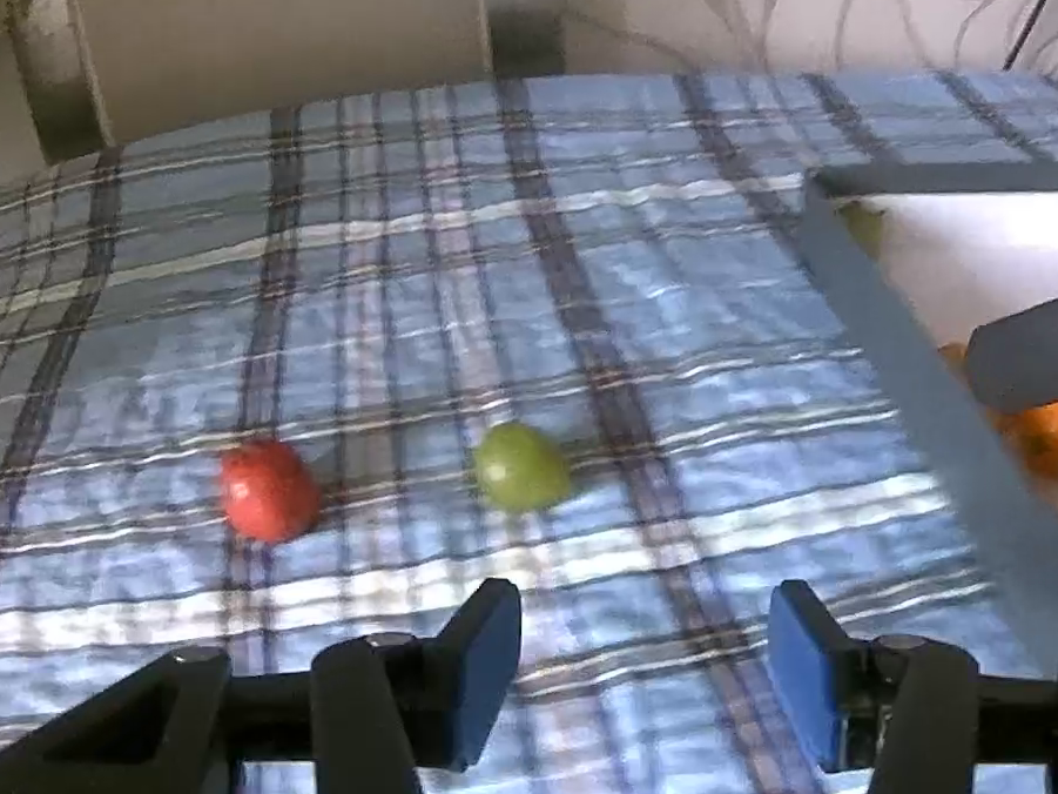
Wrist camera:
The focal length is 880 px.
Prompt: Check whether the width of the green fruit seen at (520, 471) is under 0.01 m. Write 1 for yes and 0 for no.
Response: 0

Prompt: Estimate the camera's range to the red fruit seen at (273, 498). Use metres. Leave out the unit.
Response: 0.238

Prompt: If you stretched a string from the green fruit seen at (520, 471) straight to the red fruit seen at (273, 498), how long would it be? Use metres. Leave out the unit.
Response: 0.074

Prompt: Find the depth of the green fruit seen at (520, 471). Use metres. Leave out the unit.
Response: 0.249

